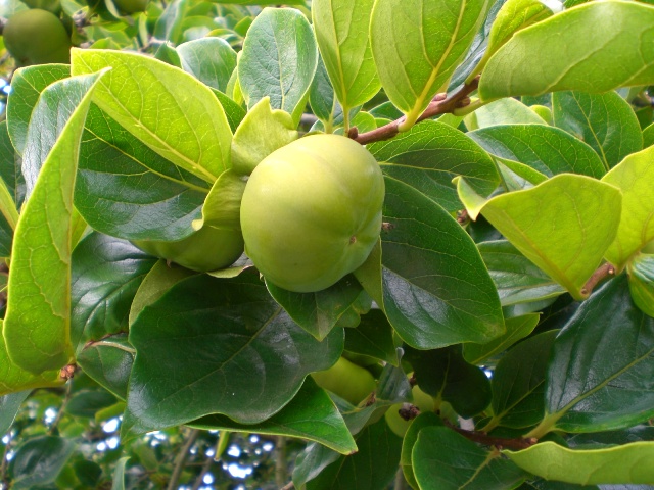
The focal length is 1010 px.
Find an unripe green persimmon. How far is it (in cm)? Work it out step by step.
Pixel: (313, 212)
Edges: (276, 284), (349, 139)
Size in pixels = √((349 - 276)² + (284 - 139)²) = 162 px
Actual size ≈ 6.0 cm
Depth = focal length × actual size / size in pixels = 1010 × 6.0 / 162 = 37.4 cm
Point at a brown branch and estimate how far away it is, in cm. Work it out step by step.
Pixel: (429, 112)
Edges: (358, 142), (478, 84)
Size in pixels = √((478 - 358)² + (142 - 84)²) = 133 px
Actual size ≈ 5.6 cm
Depth = focal length × actual size / size in pixels = 1010 × 5.6 / 133 = 42.5 cm
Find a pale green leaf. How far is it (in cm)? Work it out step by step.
Pixel: (161, 108)
Edges: (74, 49), (229, 159)
Size in pixels = √((229 - 74)² + (159 - 49)²) = 190 px
Actual size ≈ 7.2 cm
Depth = focal length × actual size / size in pixels = 1010 × 7.2 / 190 = 38.3 cm
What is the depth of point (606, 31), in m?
0.351
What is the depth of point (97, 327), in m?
0.449
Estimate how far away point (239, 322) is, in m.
0.435
